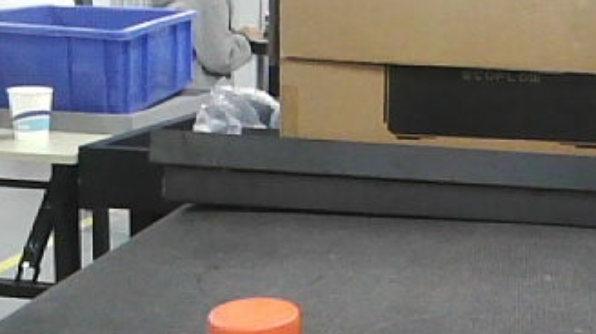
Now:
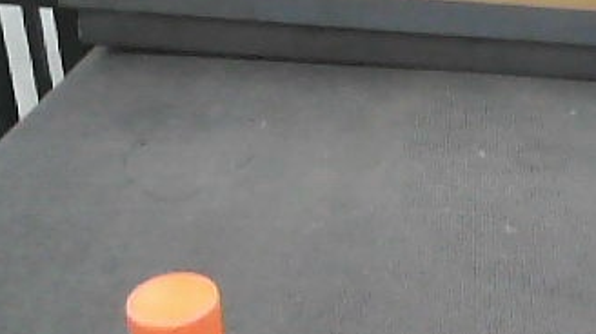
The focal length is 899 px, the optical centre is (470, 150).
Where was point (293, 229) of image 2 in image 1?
[362, 326]
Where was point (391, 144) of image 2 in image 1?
[458, 270]
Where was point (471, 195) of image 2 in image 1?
[540, 306]
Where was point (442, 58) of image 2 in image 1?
[505, 211]
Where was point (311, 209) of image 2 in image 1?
[380, 313]
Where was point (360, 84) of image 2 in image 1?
[426, 230]
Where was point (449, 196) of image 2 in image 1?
[518, 307]
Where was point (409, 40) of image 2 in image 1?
[474, 192]
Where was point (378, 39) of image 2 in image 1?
[444, 191]
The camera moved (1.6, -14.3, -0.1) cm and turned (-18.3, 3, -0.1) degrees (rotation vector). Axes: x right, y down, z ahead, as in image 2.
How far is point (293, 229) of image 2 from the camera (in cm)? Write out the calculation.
In image 1: (362, 326)
Lens distortion: small
With the camera's turn undone = (362, 326) rotated by (18.3, -3, 0.1) degrees = (315, 36)
Disparity in y = 36 - 229 = -193 px
Pixels from centre = 36 - 150 = -114 px
Depth = (focal length * move down - pixels from centre * move ahead) / disparity = (899 * (-14.3) - (-114) * (-0.1)) / (-193) = (-12855.7 - 11.4) / (-193) = -12867.1 / (-193) = 66.7 cm
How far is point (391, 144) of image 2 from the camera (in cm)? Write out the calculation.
In image 1: (458, 270)
Lens distortion: small
With the camera's turn undone = (458, 270) rotated by (18.3, -3, 0.1) degrees = (410, -20)
Disparity in y = -20 - 144 = -164 px
Pixels from centre = -20 - 150 = -170 px
Depth = (focal length * move down - pixels from centre * move ahead) / disparity = (899 * (-14.3) - (-170) * (-0.1)) / (-164) = (-12855.7 - 17) / (-164) = -12872.7 / (-164) = 78.5 cm
